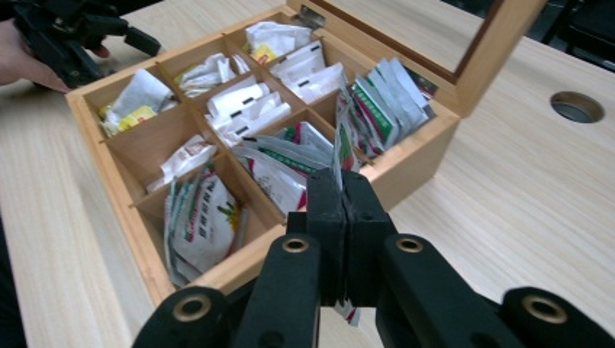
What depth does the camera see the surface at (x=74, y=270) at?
0.251 m

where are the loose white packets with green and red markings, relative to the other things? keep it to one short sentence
most of them are in the compartments of the wooden box.

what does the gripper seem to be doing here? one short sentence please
it seems to be sorting small packets into or out of a divided box.

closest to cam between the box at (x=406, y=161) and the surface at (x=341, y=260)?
The surface at (x=341, y=260)

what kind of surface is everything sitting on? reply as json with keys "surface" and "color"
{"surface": "wood-grain table", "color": "light beige"}

